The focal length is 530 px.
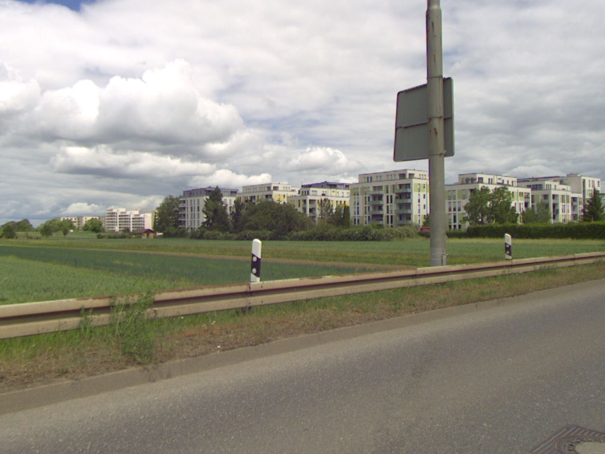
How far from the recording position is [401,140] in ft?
38.7

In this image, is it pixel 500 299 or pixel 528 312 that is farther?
pixel 500 299

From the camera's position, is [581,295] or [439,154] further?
[581,295]

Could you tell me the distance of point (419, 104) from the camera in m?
11.4

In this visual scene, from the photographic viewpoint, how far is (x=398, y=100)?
39.0 feet

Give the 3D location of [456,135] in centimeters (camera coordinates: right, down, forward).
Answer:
(297, -173, 1077)

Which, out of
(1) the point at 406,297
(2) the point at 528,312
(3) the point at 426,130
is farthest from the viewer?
(3) the point at 426,130

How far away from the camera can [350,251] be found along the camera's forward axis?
2307 inches

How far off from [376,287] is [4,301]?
12805 mm

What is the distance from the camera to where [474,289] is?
32.3 feet

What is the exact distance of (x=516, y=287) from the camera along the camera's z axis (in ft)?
35.0

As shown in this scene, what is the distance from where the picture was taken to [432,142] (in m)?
10.7

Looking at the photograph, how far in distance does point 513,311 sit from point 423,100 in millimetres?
4532

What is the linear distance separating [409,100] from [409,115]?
1.06 feet

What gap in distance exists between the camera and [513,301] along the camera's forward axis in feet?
33.2

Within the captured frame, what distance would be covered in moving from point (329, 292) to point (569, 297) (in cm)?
583

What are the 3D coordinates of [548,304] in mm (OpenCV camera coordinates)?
(4372, 1327, 10147)

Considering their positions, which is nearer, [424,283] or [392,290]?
[392,290]

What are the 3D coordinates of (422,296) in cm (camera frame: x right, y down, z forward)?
(187, 105, 876)

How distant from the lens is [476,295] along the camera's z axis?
9.43 meters

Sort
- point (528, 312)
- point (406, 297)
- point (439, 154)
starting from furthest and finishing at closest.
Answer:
point (439, 154) > point (528, 312) > point (406, 297)

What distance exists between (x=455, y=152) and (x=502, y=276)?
8.97 ft

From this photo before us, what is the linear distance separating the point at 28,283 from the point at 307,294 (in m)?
15.9
